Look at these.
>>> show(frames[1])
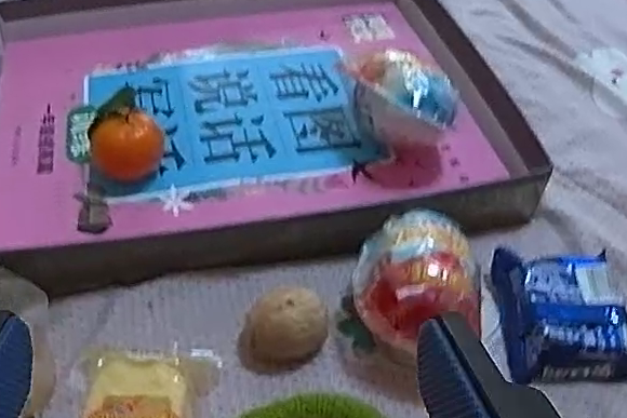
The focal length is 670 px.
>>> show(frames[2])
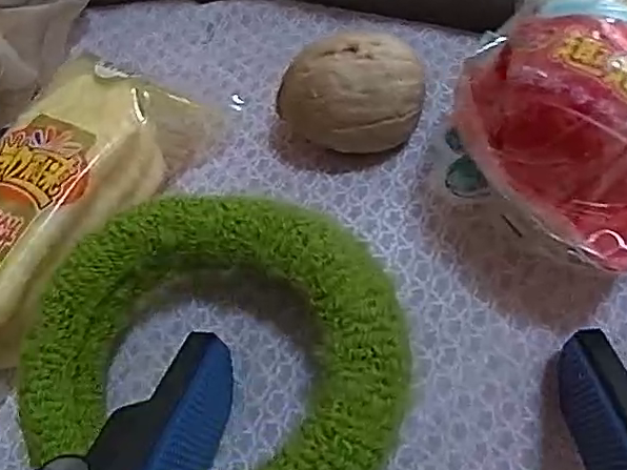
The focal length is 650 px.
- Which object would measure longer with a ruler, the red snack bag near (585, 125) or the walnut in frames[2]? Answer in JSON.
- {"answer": "red snack bag"}
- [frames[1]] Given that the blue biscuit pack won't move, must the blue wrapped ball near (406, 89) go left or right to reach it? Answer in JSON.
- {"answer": "right"}
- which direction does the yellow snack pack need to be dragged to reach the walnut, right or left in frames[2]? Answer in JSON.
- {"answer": "right"}
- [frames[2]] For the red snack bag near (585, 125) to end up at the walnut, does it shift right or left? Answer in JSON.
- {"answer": "left"}
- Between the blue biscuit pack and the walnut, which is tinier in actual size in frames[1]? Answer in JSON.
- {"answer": "walnut"}
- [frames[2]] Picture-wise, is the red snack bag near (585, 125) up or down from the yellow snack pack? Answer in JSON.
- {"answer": "up"}
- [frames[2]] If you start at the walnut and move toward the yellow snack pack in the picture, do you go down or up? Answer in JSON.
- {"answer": "down"}
